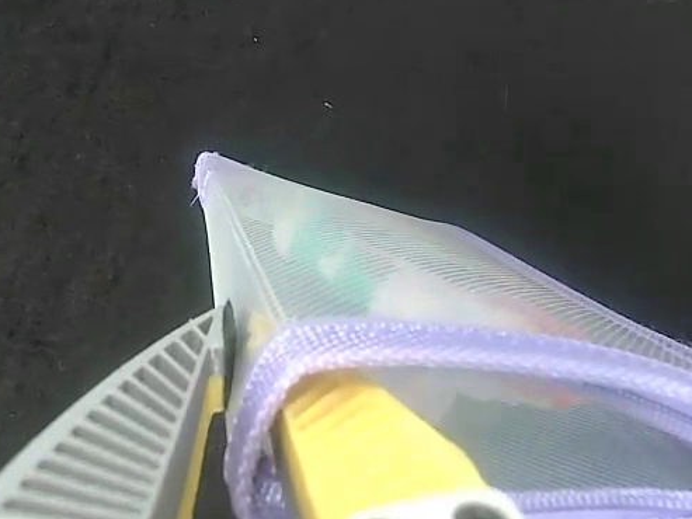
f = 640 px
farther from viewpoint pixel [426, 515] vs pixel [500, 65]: Pixel [500, 65].
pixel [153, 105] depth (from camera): 28.1 cm.
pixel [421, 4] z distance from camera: 30.8 cm.
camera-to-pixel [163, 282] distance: 28.8 cm.
